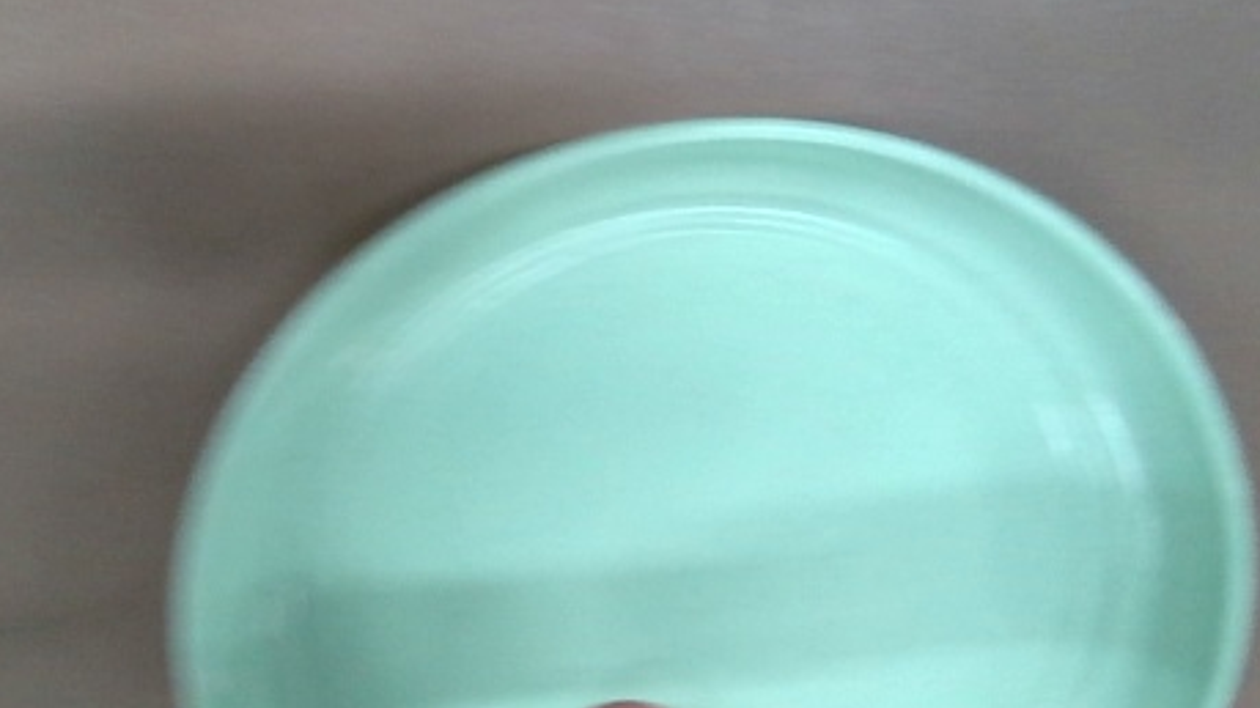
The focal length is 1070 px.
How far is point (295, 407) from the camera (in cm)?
18.7
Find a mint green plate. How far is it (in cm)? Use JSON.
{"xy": [780, 407], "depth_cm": 20.3}
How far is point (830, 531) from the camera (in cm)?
21.1
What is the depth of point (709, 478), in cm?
20.7
